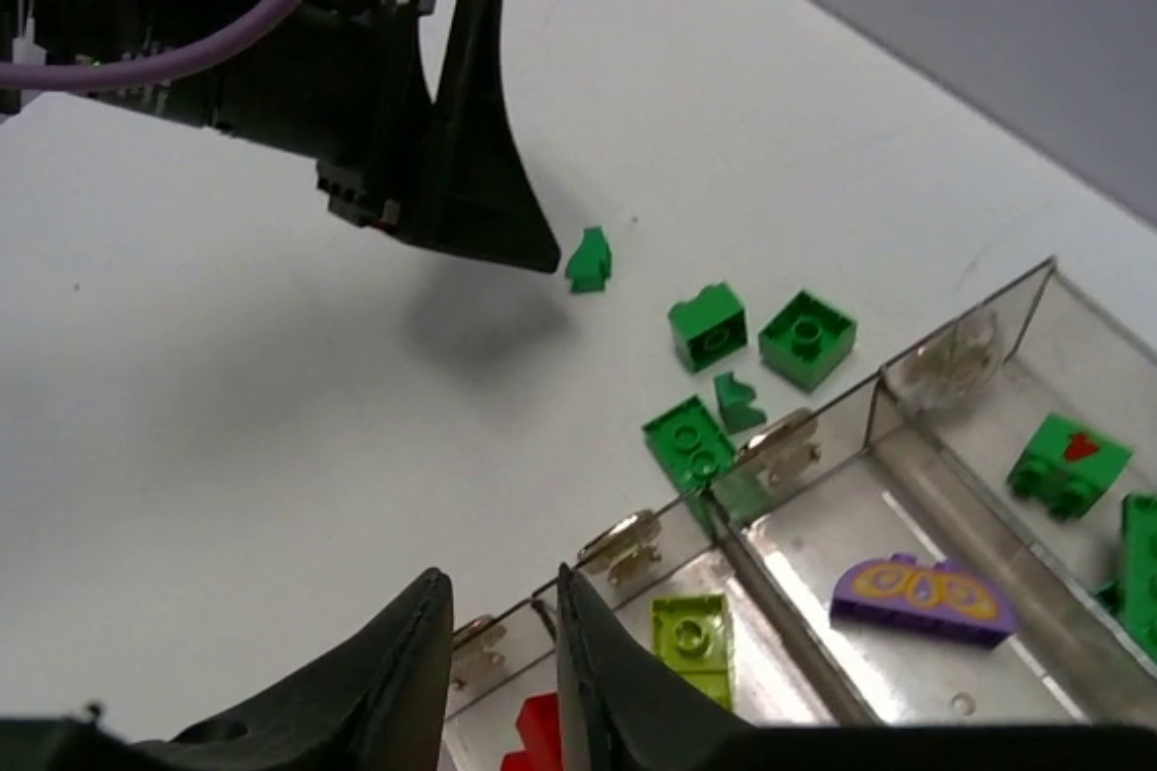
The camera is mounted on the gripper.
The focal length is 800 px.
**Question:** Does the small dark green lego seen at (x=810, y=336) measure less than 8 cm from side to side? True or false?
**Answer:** true

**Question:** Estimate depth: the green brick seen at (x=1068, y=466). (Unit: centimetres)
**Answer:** 30.1

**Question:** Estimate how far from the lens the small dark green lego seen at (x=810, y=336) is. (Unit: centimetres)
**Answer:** 37.5

